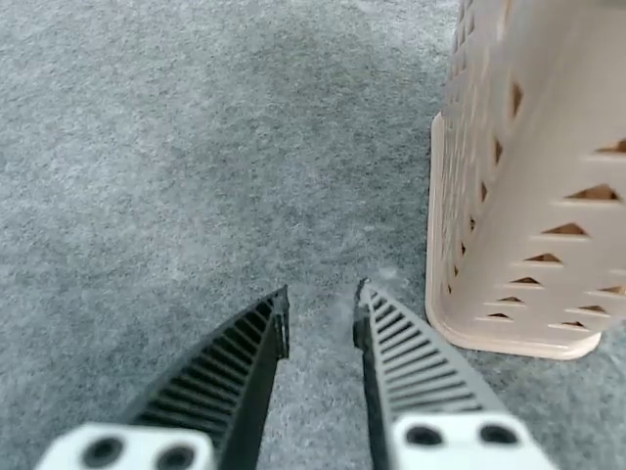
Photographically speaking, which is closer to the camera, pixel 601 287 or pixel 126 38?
pixel 601 287

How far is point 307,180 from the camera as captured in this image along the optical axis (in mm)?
242

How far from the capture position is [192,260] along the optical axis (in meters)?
0.222

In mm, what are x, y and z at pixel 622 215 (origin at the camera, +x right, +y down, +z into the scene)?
(70, -4, 100)

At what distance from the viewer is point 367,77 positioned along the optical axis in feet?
0.919

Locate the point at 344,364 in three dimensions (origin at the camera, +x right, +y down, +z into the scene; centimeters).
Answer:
(1.4, 5.6, 18.8)

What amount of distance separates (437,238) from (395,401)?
0.132m

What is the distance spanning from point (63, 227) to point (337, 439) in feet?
0.588

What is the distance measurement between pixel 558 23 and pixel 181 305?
185mm

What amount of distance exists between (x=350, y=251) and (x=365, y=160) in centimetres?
5.9

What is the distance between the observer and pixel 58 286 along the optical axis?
22.1 cm

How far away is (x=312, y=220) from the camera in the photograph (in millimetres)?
228

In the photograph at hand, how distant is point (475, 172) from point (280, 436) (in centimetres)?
12.5

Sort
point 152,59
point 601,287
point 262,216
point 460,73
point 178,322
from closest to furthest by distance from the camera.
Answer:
1. point 601,287
2. point 460,73
3. point 178,322
4. point 262,216
5. point 152,59

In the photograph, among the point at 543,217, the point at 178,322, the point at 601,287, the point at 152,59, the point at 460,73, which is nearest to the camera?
the point at 543,217

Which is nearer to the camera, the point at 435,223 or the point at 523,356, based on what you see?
the point at 523,356

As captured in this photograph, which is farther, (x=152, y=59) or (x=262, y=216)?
(x=152, y=59)

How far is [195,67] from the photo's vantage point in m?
0.299

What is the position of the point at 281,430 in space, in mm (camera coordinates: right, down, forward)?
(-12, 79, 177)

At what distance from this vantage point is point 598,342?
18.4cm

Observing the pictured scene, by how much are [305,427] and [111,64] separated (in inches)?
10.72

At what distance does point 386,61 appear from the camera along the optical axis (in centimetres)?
28.7

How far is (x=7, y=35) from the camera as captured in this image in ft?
1.112
